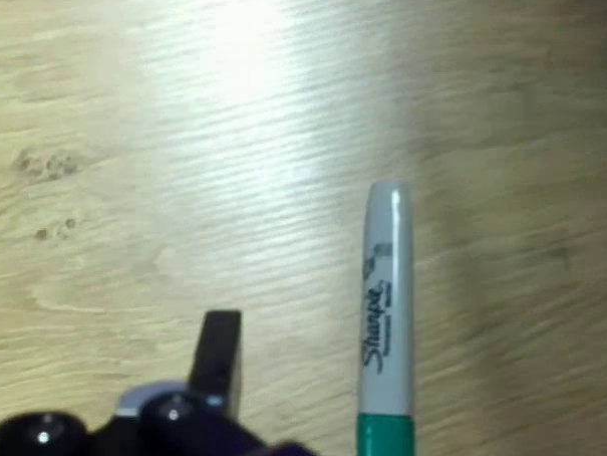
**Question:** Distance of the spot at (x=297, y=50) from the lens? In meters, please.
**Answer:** Close to 0.31 meters.

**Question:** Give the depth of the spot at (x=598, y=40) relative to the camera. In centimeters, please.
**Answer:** About 31 centimeters from the camera.

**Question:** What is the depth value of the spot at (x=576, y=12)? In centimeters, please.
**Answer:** Somewhere near 31 centimeters.

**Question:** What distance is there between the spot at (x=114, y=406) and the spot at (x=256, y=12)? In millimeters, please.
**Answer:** The distance is about 168 millimeters.

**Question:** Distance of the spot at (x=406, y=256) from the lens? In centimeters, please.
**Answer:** Roughly 28 centimeters.

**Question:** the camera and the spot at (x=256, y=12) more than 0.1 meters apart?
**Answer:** Yes.

